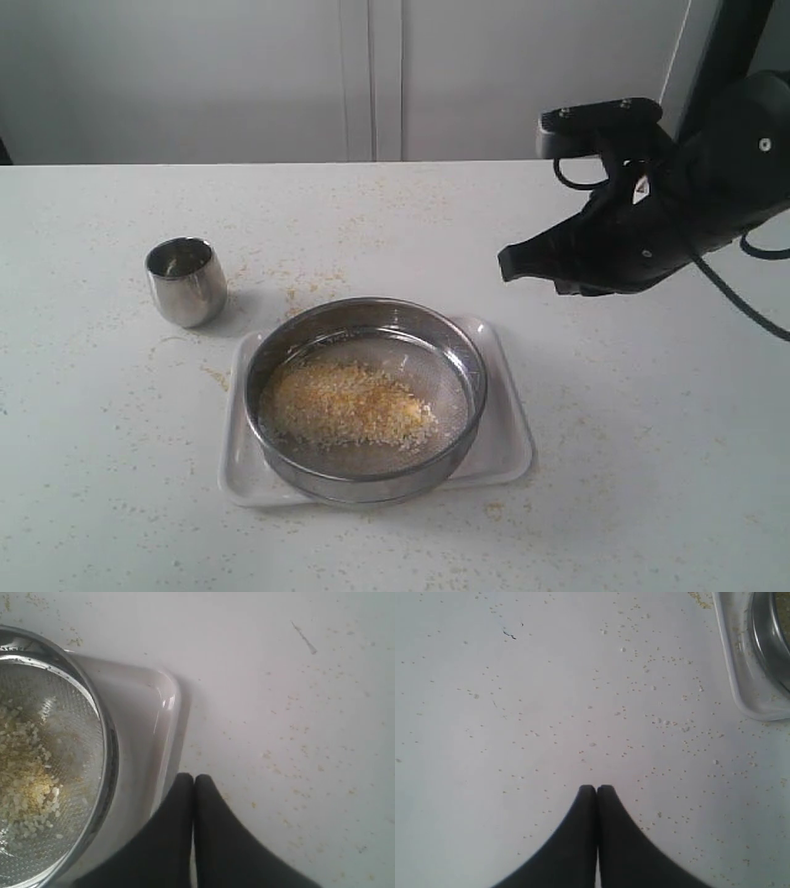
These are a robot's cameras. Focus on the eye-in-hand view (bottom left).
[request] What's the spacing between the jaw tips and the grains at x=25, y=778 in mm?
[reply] 180 mm
